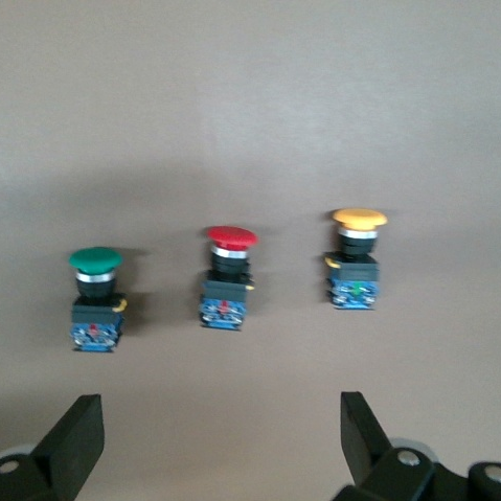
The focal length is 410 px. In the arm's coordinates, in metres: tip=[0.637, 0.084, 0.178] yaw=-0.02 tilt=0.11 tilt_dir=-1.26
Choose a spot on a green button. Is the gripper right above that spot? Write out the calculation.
Green button: at (96, 298)
Spot straight below the gripper: (224, 287)
Gap right in the image ~ -0.098 m
Gap up in the image ~ -0.007 m
Image right, in the arm's axes = (cos(yaw), sin(yaw)) = (cos(-0.02), sin(-0.02)) = (1.000, -0.020)
Image up, in the arm's axes = (-sin(yaw), cos(yaw)) = (0.020, 1.000)
Move = gap right * image right + gap up * image up = -0.098 * (1.000, -0.020) + (-0.007) * (0.020, 1.000) = (-0.098, -0.005) m
Goal = tip + move = (0.637, 0.084) + (-0.098, -0.005) = (0.539, 0.079) m
Length of the move = sqrt((-0.098)**2 + (-0.005)**2) = 0.098 m
Lined up (within 0.02 m)? 0.098 >= 0.02, so no
